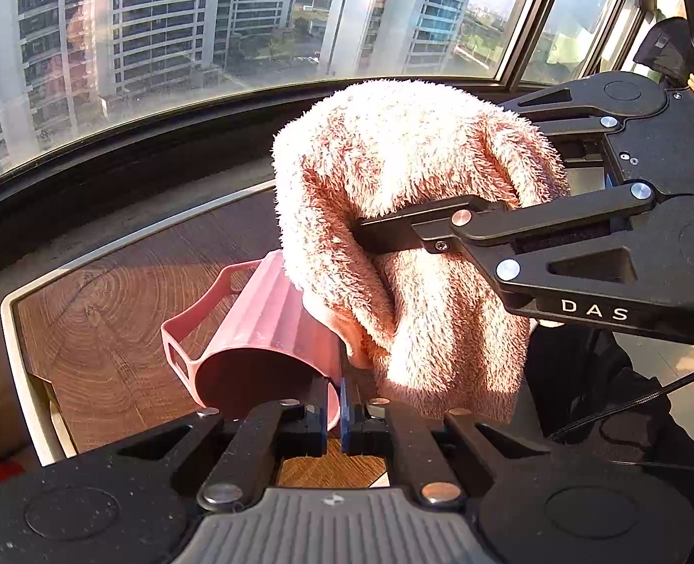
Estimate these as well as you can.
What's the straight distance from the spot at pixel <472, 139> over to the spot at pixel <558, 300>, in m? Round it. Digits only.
0.06
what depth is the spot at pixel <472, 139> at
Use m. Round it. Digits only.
0.11
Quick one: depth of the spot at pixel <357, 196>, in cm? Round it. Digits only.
14
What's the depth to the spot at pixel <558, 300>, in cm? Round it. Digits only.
9
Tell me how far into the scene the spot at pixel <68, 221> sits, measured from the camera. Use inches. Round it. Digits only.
11
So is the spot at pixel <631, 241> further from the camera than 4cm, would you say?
Yes
